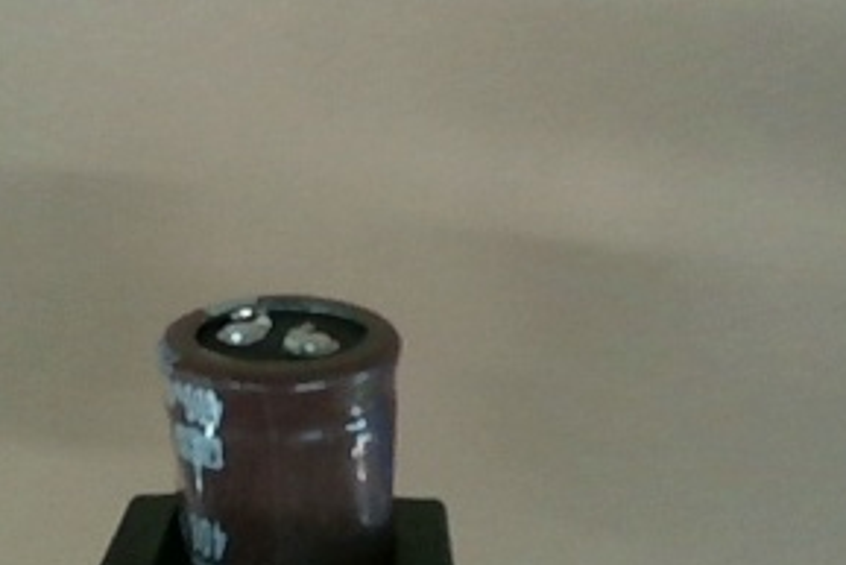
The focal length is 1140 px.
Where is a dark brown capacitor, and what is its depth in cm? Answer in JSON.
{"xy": [279, 548], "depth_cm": 13.0}
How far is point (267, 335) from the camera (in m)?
0.140
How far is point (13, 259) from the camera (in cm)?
24.1
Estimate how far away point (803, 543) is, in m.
0.250
